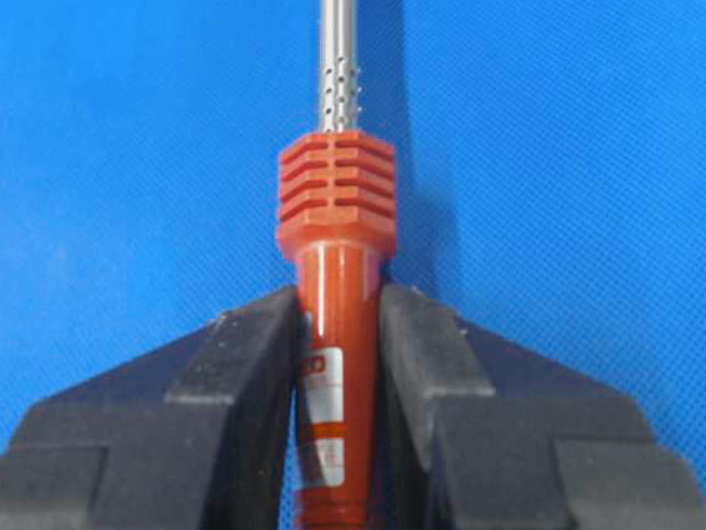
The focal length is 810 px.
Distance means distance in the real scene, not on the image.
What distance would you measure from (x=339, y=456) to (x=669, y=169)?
0.284 ft

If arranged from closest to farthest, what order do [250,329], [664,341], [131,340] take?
[250,329] → [664,341] → [131,340]

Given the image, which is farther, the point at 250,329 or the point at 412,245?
the point at 412,245

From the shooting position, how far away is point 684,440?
143mm

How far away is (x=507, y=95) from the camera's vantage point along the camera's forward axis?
6.99 inches

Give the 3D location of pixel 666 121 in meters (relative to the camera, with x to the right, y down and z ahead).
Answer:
(0.064, -0.029, 0.167)

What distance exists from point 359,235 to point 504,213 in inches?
1.27

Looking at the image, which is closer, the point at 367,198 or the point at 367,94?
the point at 367,198

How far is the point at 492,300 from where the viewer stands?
0.158m

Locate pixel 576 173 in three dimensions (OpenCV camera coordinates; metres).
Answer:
(0.046, -0.019, 0.166)

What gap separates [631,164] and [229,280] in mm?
87

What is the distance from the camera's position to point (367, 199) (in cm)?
15.6

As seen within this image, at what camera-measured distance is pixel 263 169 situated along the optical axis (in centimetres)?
18.4

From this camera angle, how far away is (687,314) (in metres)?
0.150

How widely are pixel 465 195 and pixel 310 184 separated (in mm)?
34

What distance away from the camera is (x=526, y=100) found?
0.176 m

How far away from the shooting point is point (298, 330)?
15.1 cm

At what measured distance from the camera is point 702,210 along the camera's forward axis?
15.8cm

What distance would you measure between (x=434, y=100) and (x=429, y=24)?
22 millimetres

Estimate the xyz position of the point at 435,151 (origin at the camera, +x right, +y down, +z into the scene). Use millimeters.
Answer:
(18, -24, 175)

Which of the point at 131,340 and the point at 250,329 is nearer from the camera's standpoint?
the point at 250,329

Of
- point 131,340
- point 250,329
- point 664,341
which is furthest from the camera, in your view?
point 131,340

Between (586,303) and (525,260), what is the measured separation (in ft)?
0.047
